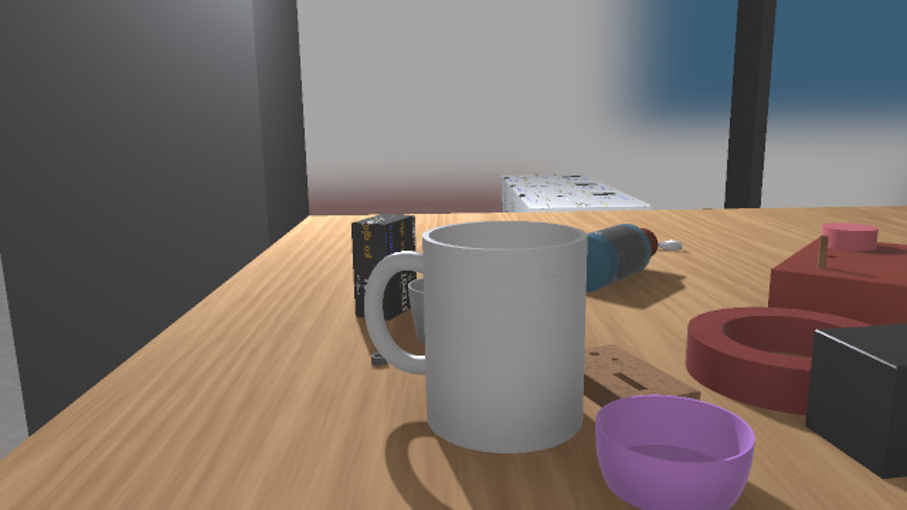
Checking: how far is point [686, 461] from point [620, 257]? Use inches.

12 in.

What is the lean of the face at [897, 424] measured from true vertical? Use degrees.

0°.

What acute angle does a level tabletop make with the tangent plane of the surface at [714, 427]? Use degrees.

85°.

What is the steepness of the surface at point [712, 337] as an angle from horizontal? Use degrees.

1°.

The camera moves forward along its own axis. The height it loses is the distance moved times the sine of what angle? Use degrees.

12°.

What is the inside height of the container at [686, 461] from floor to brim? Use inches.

1 in.

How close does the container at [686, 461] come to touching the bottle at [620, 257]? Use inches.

10 in.

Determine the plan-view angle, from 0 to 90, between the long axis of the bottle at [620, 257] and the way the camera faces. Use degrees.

41°.

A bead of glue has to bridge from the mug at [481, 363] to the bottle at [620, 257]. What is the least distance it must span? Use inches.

8 in.

